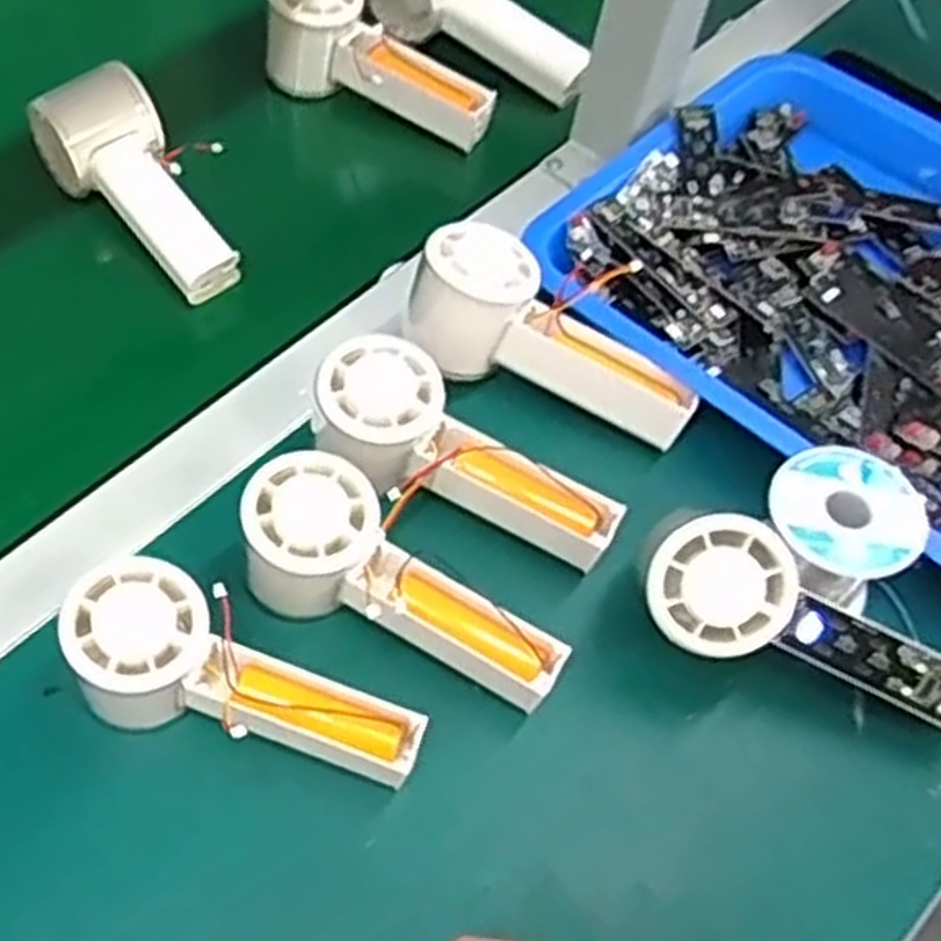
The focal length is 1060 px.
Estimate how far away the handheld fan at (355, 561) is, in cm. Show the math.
Edge pixels: (255, 471), (537, 708)
Real span ~ 16.0 cm
Span in pixels = sqrt((537 - 255)**2 + (708 - 471)**2) = 368 px
Depth = focal length * real span / span in pixels = 1060 * 16.0 / 368 = 46.1 cm
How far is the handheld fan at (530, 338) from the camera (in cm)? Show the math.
Edge pixels: (428, 236), (667, 449)
Real span ~ 15.9 cm
Span in pixels = sqrt((667 - 428)**2 + (449 - 236)**2) = 320 px
Depth = focal length * real span / span in pixels = 1060 * 15.9 / 320 = 52.7 cm
